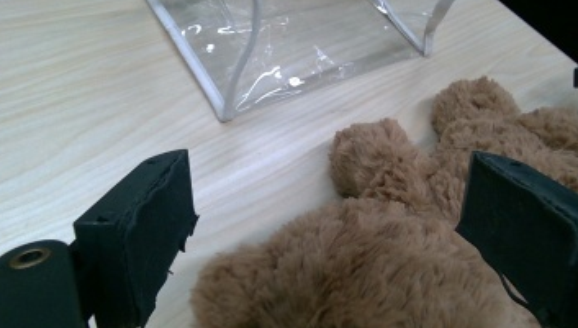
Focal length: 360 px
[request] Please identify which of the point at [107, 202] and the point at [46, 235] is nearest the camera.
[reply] point at [107, 202]
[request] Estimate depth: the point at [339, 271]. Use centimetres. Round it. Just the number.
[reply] 18
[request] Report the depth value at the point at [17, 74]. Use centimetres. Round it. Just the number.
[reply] 28
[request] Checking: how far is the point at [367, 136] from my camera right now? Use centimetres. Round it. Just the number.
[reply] 26
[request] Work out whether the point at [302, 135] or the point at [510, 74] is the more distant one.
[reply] point at [510, 74]
